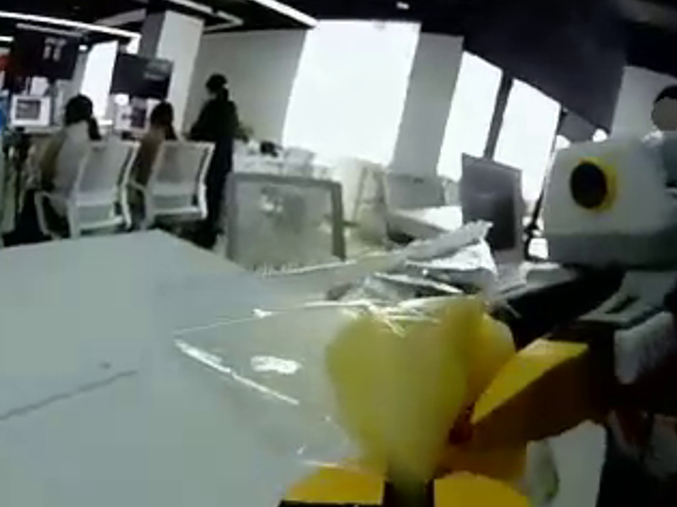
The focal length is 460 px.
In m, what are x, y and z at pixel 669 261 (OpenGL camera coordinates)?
(0.172, -0.005, -0.193)

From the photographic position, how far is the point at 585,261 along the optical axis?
0.737 feet

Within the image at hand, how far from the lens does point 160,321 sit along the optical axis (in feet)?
2.158

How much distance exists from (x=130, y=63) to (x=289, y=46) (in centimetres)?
213.1

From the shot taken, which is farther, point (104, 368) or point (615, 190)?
point (104, 368)

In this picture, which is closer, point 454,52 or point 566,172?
point 566,172

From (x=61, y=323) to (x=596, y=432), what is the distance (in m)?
0.782

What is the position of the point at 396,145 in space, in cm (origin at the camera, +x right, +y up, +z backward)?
(52.1, 99.7, -408.2)

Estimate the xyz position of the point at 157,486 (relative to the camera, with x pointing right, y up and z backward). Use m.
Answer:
(-0.174, -0.212, -0.358)

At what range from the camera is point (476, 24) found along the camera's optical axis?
0.618m

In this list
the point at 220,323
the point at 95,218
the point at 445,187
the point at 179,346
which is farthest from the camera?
the point at 445,187

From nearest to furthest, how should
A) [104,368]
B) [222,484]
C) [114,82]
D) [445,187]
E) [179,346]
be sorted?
[222,484] < [104,368] < [179,346] < [114,82] < [445,187]

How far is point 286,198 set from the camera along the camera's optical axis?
1.454 meters

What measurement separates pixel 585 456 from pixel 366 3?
435.9 centimetres

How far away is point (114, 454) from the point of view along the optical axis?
379 mm

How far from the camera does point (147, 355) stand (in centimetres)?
56.2

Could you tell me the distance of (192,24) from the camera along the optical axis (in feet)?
15.695

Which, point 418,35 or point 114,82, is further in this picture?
point 418,35

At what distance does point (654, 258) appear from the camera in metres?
0.197

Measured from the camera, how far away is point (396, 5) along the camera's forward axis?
3.776 meters

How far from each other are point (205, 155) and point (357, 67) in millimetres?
2138

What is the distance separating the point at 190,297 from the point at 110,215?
1977 millimetres

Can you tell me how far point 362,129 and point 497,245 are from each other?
351.4 centimetres
